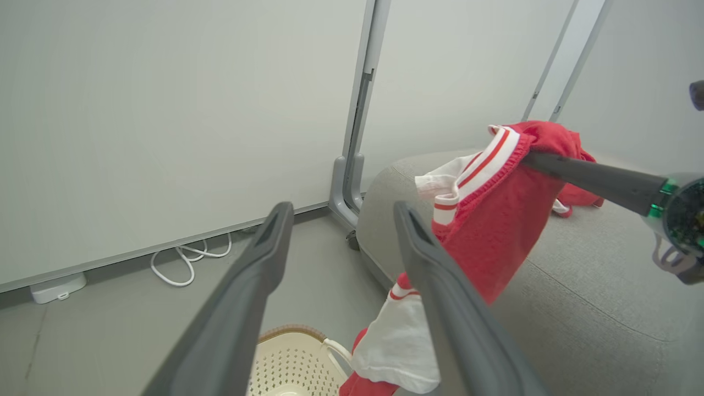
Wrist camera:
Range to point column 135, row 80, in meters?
0.454
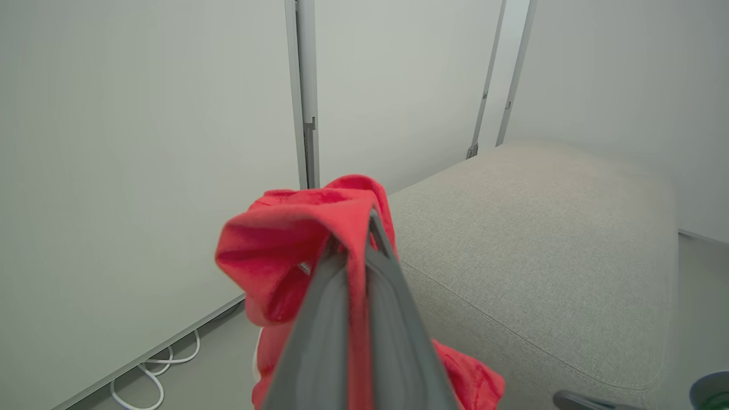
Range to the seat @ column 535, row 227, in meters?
0.521
